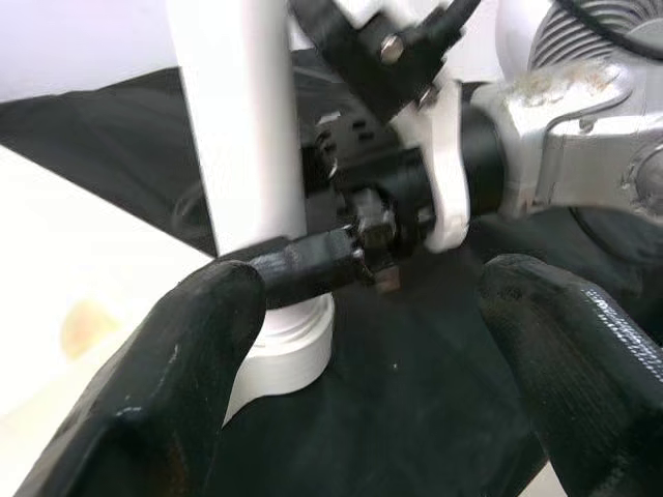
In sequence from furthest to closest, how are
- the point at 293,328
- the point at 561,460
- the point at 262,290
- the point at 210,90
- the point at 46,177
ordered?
the point at 46,177 → the point at 293,328 → the point at 210,90 → the point at 262,290 → the point at 561,460

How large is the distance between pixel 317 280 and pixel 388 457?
10.9 centimetres

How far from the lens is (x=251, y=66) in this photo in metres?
0.14

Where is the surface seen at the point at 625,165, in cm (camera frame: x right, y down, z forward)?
(10.5, -3.0, 15.4)

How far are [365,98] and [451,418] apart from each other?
0.543 feet

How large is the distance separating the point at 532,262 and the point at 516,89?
0.10 m

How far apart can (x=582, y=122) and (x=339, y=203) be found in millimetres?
91

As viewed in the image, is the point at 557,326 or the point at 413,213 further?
the point at 413,213

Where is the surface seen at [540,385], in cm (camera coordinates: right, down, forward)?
(3.6, 2.4, 7.4)

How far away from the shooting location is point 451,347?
0.806ft

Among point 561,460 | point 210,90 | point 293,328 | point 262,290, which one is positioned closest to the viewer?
point 561,460

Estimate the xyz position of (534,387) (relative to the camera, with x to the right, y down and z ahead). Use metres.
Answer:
(0.036, 0.025, 0.076)

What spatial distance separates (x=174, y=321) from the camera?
6.7cm

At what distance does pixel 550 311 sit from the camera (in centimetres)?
7.4

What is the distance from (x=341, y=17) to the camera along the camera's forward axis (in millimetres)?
115

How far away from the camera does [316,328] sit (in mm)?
206

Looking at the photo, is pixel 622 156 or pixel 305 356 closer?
pixel 622 156

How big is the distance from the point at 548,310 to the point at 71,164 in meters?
0.44

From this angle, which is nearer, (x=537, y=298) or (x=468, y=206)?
(x=537, y=298)

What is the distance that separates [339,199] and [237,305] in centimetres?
8.1

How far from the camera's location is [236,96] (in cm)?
14.4

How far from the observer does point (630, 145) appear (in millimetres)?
151

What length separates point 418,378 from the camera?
0.23 meters
